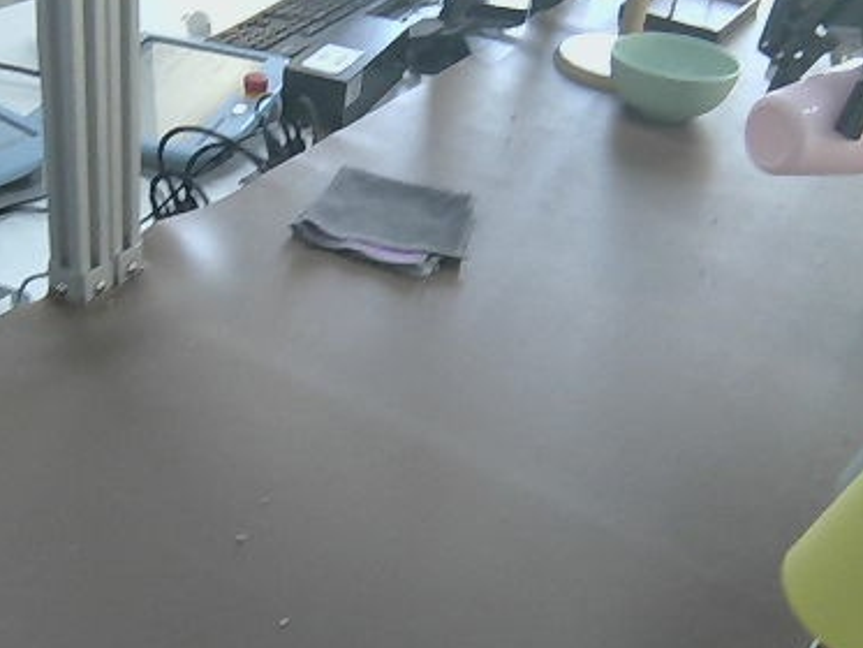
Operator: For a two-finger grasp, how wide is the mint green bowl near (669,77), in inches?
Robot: 4.4 in.
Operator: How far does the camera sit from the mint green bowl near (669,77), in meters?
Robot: 1.001 m.
